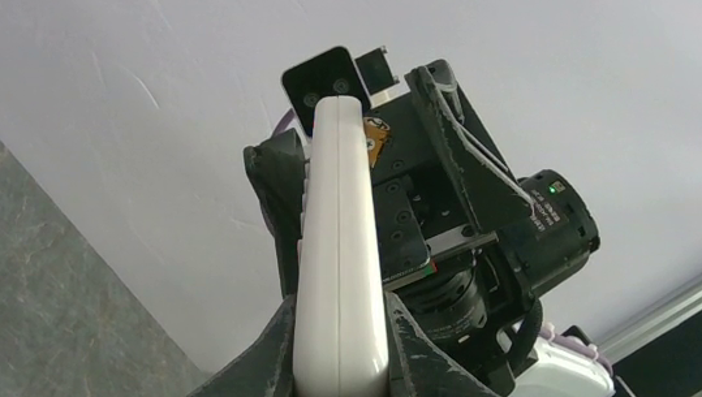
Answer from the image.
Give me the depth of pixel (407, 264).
226 millimeters.
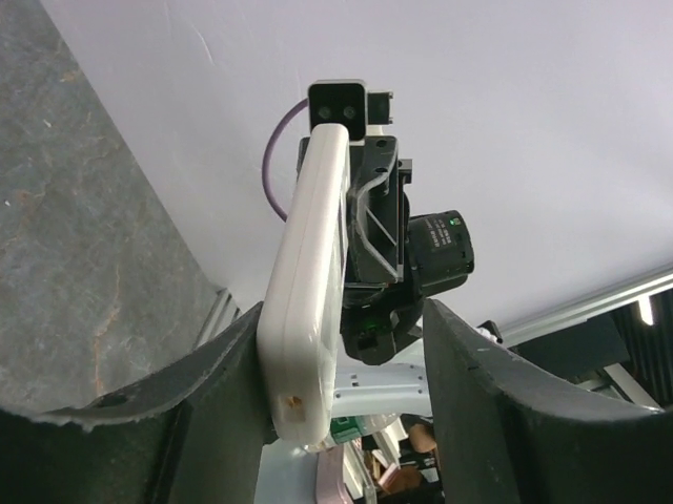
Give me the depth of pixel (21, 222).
434 millimeters.
